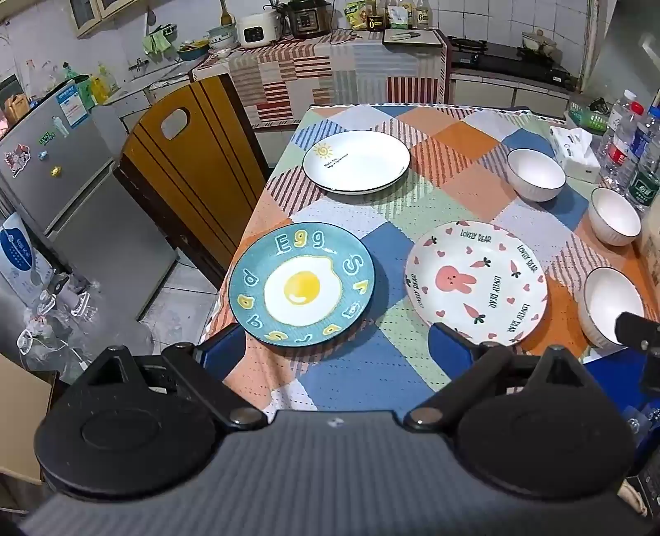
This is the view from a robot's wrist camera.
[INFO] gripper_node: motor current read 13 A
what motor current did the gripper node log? 13 A
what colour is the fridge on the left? The fridge is grey.
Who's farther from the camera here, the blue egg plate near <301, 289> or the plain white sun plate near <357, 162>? The plain white sun plate.
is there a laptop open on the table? No, there's no laptop on the table.
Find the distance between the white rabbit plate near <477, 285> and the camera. 39.1 centimetres.
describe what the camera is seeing A kitchen table with a patchwork-style cloth holds decorated plates, white bowls and plastic bottles, with a fridge, a wooden chair and a stove around it and black robot hardware in the foreground.
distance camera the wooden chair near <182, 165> 60.6 centimetres.
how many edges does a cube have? 12 edges
